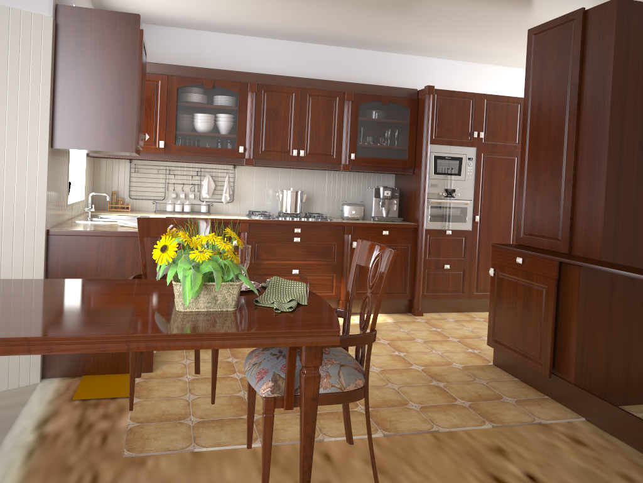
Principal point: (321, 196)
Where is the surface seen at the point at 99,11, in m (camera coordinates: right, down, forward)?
(-1.23, -1.03, 3.07)

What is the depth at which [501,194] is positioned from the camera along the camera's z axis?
518cm

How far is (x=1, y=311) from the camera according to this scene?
4.85 feet

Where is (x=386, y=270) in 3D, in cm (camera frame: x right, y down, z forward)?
(20, 23, 173)

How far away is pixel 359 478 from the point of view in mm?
2171

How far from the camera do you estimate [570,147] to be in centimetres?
319

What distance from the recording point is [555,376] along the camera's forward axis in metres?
3.07

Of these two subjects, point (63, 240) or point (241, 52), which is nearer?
point (63, 240)

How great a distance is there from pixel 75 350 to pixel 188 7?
3561mm

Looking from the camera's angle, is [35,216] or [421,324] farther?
[421,324]

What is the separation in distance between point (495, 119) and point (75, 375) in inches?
157

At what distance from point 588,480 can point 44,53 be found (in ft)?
10.6

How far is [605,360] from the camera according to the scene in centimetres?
299

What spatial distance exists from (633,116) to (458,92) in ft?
7.07

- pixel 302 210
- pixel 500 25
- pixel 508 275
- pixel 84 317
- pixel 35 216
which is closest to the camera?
pixel 84 317

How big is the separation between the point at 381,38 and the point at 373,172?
1187mm

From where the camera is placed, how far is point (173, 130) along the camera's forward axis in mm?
4496

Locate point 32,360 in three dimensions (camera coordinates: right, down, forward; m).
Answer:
(-1.54, 0.87, 2.96)

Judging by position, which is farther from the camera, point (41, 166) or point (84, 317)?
point (41, 166)

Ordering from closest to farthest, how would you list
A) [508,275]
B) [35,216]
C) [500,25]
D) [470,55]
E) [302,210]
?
[35,216] → [508,275] → [500,25] → [302,210] → [470,55]

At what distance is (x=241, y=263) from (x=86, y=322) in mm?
632

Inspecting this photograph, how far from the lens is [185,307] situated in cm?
159

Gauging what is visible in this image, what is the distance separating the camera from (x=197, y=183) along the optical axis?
5012mm
